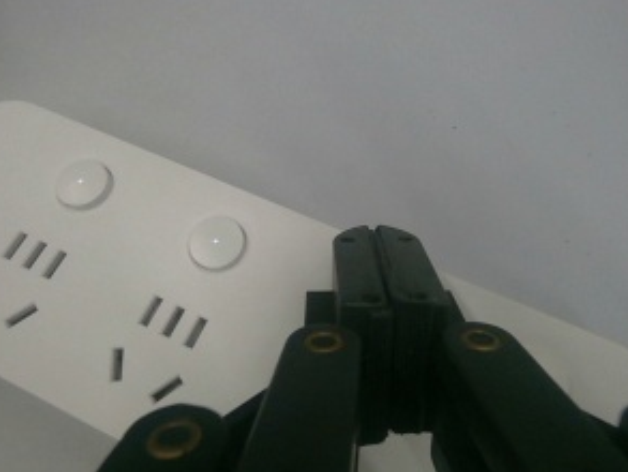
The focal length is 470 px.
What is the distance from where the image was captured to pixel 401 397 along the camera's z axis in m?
0.075

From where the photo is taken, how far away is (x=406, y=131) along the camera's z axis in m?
0.171

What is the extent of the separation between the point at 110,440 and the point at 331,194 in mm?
102

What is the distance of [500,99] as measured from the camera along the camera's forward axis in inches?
6.93

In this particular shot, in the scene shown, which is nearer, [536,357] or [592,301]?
[536,357]

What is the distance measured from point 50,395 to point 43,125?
0.078 m

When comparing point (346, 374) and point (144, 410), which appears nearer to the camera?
point (346, 374)

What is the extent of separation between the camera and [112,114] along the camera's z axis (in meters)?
0.177

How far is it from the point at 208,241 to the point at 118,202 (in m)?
0.029

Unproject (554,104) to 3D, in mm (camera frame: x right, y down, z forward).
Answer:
(91, -50, 175)

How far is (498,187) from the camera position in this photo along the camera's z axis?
16.2 cm

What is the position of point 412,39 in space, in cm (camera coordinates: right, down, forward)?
(4.0, -8.0, 18.8)

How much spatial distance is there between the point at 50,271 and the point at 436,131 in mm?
133

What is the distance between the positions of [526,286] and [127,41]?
0.178 metres

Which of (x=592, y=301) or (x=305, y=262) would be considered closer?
(x=305, y=262)

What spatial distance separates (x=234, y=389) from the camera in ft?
0.357

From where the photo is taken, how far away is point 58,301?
0.386ft

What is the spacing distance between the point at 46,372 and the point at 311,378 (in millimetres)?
81

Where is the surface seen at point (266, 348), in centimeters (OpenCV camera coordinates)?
(-1.1, 2.7, 11.2)

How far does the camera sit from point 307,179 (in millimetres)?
165

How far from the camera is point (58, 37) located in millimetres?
193

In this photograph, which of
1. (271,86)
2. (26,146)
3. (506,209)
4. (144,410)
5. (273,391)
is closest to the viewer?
(273,391)

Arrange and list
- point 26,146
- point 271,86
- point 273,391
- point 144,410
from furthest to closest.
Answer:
point 271,86, point 26,146, point 144,410, point 273,391
